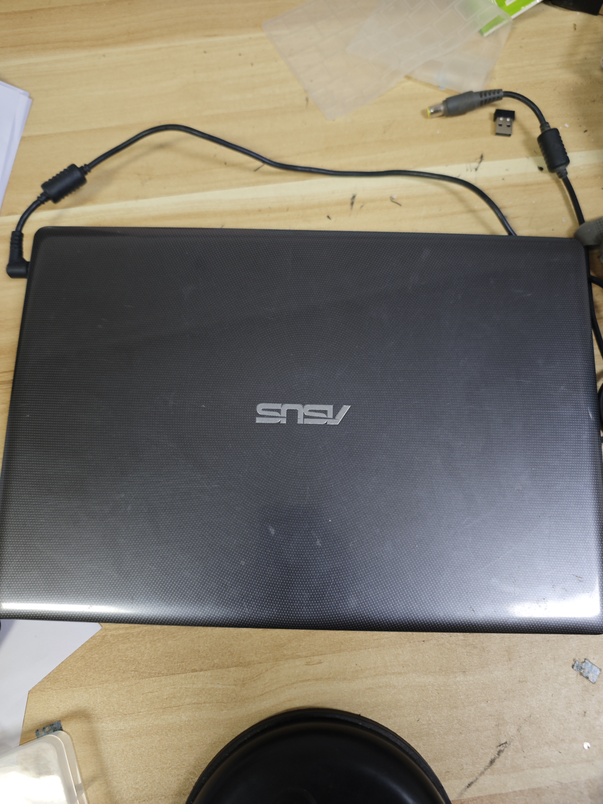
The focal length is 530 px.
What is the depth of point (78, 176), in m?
0.351
